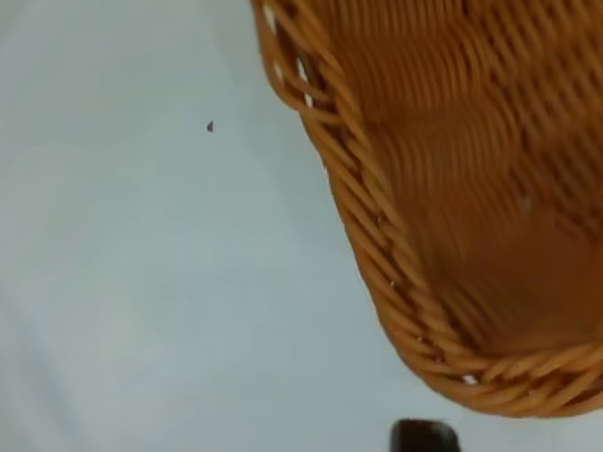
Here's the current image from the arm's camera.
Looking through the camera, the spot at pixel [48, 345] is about 425mm away.
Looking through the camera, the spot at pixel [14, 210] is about 431mm away.
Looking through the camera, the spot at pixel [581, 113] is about 325mm away.
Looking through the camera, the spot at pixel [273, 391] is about 382mm away.
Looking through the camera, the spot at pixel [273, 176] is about 382mm away.
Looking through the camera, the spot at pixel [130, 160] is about 408mm away.
